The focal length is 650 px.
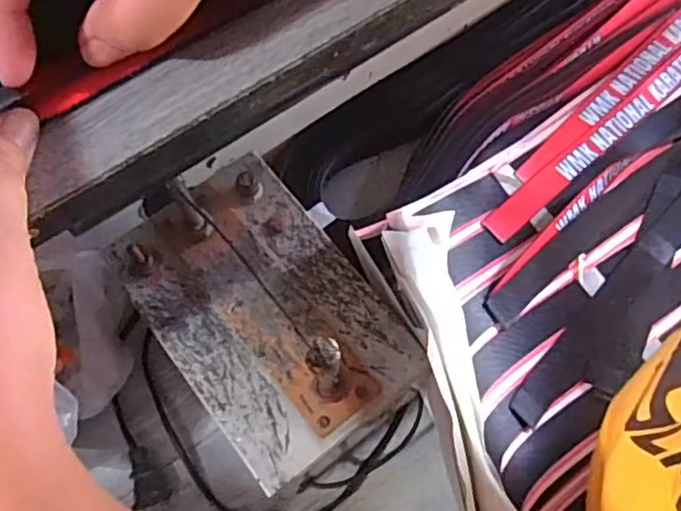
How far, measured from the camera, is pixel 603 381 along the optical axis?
0.468m

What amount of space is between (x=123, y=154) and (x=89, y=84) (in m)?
0.032

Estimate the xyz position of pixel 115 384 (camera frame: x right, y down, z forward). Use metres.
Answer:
(-0.152, 0.087, 0.442)

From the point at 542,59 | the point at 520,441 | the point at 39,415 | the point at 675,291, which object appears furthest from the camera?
the point at 542,59

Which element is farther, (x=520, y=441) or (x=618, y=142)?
(x=618, y=142)

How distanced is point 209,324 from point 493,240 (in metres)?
0.235

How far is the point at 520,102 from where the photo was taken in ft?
1.767

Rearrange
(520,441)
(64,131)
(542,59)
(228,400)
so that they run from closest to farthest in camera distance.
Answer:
1. (64,131)
2. (228,400)
3. (520,441)
4. (542,59)

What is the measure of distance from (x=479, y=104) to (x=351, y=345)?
10.47 inches

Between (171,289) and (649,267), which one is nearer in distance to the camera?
(171,289)

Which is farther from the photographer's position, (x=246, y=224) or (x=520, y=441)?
(x=520, y=441)

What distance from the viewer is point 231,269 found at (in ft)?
1.252

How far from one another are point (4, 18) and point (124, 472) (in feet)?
1.125

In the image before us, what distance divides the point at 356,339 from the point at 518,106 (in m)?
0.275

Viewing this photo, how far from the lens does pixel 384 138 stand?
21.55 inches

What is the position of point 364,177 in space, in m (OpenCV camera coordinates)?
(0.020, -0.064, 0.536)

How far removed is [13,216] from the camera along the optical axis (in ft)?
0.616

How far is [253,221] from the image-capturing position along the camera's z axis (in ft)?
1.299

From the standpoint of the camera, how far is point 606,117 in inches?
21.30

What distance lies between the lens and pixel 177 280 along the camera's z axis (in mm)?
384

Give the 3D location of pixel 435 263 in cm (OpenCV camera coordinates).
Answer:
(4.9, 0.4, 33.7)

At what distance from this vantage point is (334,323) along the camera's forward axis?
1.222 ft

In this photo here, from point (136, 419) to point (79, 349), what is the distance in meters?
0.069
